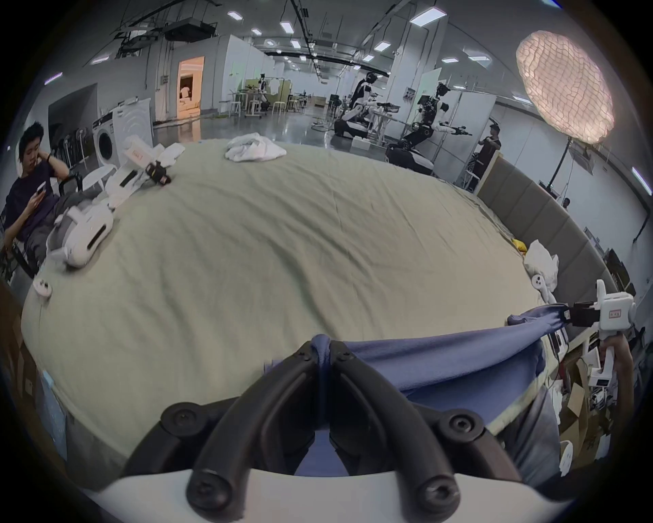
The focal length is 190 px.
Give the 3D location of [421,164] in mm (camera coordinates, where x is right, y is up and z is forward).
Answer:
(1303, 1340, 2243)

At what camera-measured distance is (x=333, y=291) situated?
0.964 feet

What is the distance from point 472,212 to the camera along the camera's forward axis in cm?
75.5

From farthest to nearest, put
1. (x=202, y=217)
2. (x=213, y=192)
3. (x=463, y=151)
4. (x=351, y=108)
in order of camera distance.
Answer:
(x=351, y=108), (x=463, y=151), (x=213, y=192), (x=202, y=217)

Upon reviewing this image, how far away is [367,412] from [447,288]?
0.384 metres

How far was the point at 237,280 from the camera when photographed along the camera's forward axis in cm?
27.0

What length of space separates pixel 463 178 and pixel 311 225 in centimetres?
312.1

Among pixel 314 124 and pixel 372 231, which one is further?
pixel 314 124

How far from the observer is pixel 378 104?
9.502ft

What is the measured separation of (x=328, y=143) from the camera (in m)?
2.961

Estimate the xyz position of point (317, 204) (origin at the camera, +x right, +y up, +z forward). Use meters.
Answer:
(-0.022, 0.141, 0.457)

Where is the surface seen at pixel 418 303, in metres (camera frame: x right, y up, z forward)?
(0.163, -0.074, 0.313)

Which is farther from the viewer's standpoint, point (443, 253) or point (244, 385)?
point (443, 253)

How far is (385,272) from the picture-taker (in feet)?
1.139

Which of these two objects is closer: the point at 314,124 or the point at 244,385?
the point at 244,385

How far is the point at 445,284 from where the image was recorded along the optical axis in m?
0.362

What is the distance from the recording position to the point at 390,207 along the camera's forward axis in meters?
0.540

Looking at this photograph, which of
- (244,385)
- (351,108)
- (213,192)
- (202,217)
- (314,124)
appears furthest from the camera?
(314,124)

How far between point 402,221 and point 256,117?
17.856ft

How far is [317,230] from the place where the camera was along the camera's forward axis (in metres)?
0.385

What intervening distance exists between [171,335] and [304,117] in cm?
609.1

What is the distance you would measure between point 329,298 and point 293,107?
6.856 m

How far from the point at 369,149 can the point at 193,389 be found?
3.771 metres
